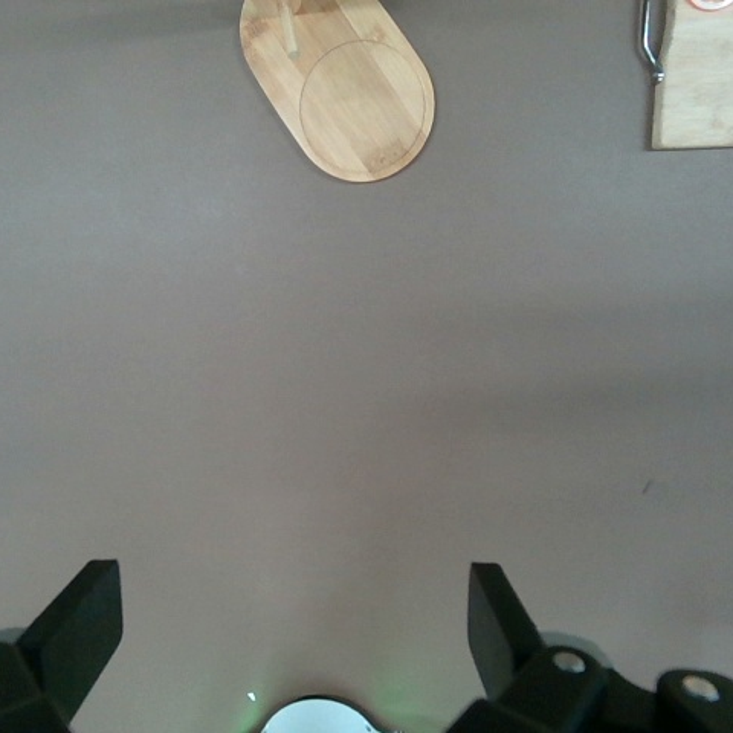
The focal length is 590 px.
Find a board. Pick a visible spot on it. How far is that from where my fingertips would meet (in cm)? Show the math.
Where the fingertips would meet: at (294, 596), depth ~ 16.4 cm
Board: at (338, 69), depth ~ 56.0 cm
Forward = object depth - fingertip depth = 56.0 - 16.4 = 39.6 cm
Right of the fingertips ~ 1.7 cm
Down from the fingertips ~ -35.1 cm
Distance = sqrt(forward**2 + right**2 + down**2) = sqrt(39.6**2 + 1.7**2 + (-35.1)**2) = 52.9 cm
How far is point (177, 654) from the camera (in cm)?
70.6
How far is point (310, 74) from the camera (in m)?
0.56
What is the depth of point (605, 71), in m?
0.56
